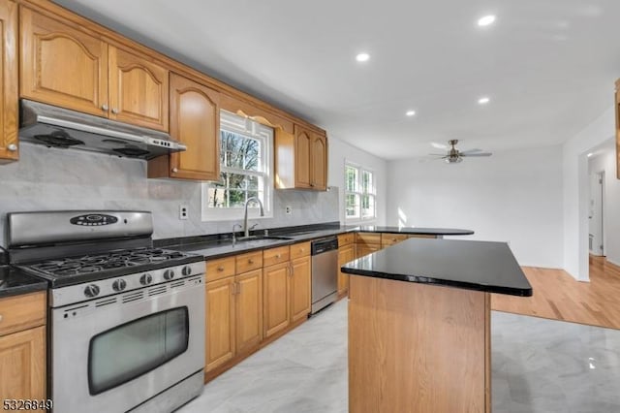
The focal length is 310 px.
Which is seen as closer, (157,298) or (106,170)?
(157,298)

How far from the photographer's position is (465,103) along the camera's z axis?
142 inches

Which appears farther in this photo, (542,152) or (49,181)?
(542,152)

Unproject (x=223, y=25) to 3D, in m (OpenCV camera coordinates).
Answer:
(-0.57, -1.20, 2.04)

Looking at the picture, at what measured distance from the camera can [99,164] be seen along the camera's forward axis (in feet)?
7.10

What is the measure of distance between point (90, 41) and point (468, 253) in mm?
2666

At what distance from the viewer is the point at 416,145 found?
6094 millimetres

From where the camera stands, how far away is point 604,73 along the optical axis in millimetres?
2811

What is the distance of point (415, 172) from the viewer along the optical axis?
7.53m

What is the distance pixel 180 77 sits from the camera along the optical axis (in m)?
2.36

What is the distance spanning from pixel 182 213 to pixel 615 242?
824 centimetres

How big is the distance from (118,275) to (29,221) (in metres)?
0.71

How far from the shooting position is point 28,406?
1317 mm

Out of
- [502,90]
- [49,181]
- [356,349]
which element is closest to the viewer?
[356,349]

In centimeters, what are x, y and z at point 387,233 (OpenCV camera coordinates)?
(105, 36, 417)

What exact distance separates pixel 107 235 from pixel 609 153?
8796 millimetres

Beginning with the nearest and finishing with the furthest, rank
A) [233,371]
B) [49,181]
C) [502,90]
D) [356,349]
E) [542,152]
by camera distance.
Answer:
[356,349] < [49,181] < [233,371] < [502,90] < [542,152]

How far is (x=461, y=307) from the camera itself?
137 cm

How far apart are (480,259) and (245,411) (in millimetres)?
1676

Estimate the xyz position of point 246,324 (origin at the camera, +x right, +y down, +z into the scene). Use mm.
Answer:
(-510, 947, 2482)

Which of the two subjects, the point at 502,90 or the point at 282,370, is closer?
the point at 282,370

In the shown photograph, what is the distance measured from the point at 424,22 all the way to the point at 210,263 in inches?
85.5

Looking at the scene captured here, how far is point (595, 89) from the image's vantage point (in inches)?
126
